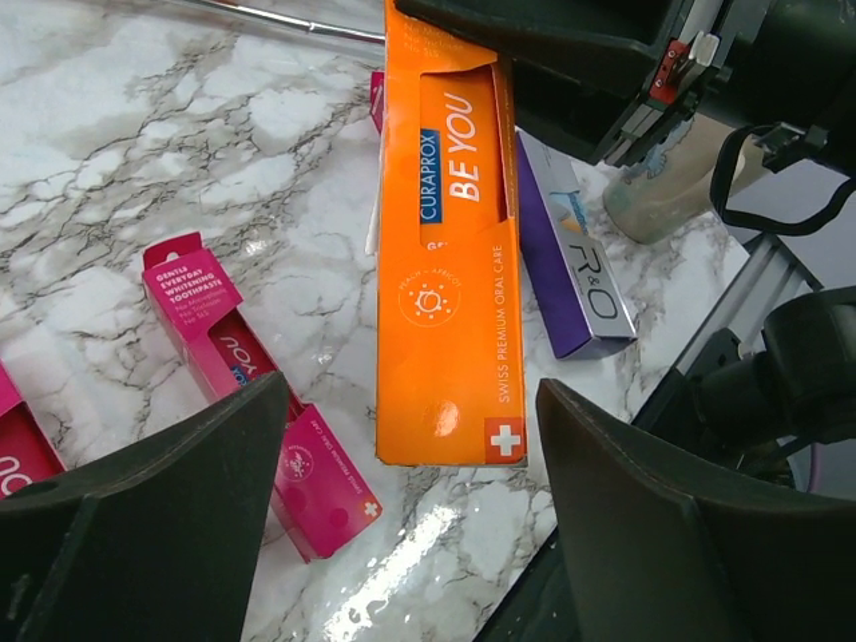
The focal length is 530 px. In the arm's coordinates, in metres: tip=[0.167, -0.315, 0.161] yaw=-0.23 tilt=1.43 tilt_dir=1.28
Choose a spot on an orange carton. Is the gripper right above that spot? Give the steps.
Orange carton: at (450, 341)
Where the gripper would land: (409, 393)
Offset right in the image ≈ -0.001 m
Offset up in the image ≈ 0.002 m
Image right, in the arm's axes = (cos(yaw), sin(yaw)) = (cos(-0.23), sin(-0.23)) = (0.974, -0.228)
Image up, in the arm's axes = (-sin(yaw), cos(yaw)) = (0.228, 0.974)
Move = offset right × image right + offset up × image up = -0.001 × (0.974, -0.228) + 0.002 × (0.228, 0.974) = (-0.001, 0.002) m
New position = tip + move = (0.167, -0.315) + (-0.001, 0.002) = (0.166, -0.313) m
Distance to move = √((-0.001)² + 0.002²) = 0.002 m
Lined up (within 0.02 m)? 0.002 < 0.02, so yes
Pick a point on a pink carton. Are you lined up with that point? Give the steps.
Pink carton: at (323, 502)
Where the gripper would land: (409, 393)
Offset right in the image ≈ 0.005 m, after correcting for the viewing angle (in raw pixels, the point is left of the landing spot)
Offset up in the image ≈ -0.006 m
Image right, in the arm's axes = (cos(yaw), sin(yaw)) = (cos(-0.23), sin(-0.23)) = (0.974, -0.228)
Image up, in the arm's axes = (-sin(yaw), cos(yaw)) = (0.228, 0.974)
Move = offset right × image right + offset up × image up = 0.005 × (0.974, -0.228) + (-0.006) × (0.228, 0.974) = (0.004, -0.007) m
New position = tip + move = (0.167, -0.315) + (0.004, -0.007) = (0.171, -0.322) m
Distance to move = √(0.004² + (-0.007)²) = 0.008 m
Lined up (within 0.02 m)? 0.008 < 0.02, so yes
